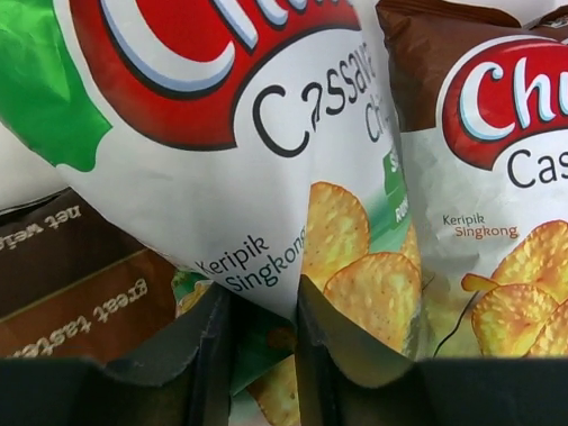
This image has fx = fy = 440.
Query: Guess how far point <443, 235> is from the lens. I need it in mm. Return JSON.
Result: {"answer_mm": 232}
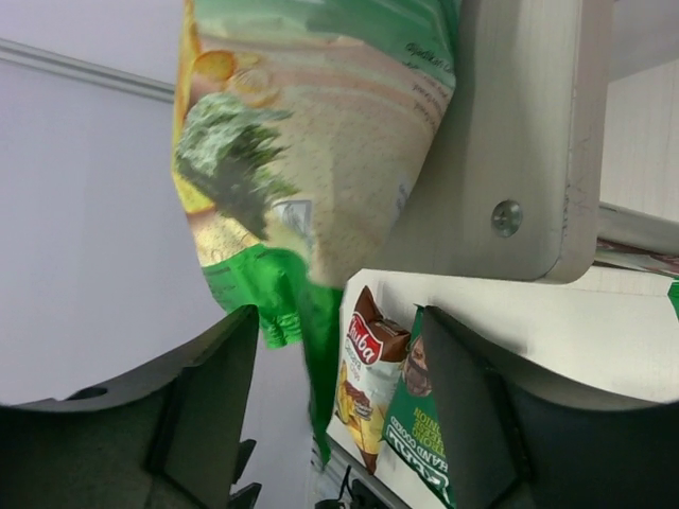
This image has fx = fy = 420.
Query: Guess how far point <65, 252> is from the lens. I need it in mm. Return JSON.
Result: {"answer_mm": 763}
